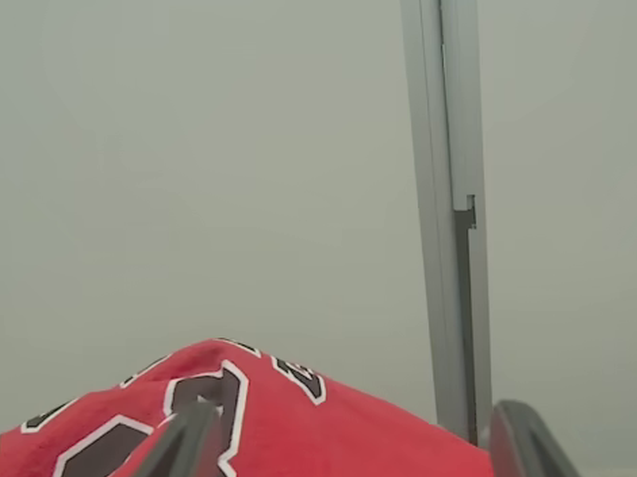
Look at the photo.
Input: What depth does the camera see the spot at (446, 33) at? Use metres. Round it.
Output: ~0.67 m
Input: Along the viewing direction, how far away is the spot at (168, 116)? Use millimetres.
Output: ~762 mm
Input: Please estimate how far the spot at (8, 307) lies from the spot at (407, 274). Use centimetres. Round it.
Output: ~53 cm
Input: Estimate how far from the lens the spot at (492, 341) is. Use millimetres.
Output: ~694 mm
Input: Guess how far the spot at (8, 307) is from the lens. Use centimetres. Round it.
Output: ~88 cm
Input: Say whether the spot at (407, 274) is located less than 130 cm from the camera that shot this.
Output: yes
